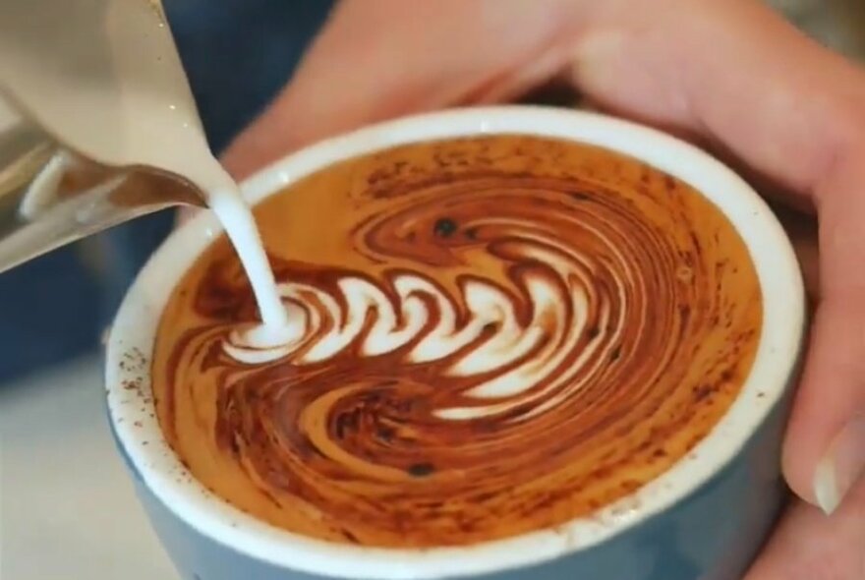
**Estimate the camera's range to the coffee foam swirl at pixel x=467, y=350. A rough figure will do. Reply in plain English.**
Depth: 27 cm.

**What would a ruler say the coffee foam swirl at pixel x=467, y=350 is, lengthwise? A rough figure will do. Reply in plain English.**
Best guess, 8 cm.

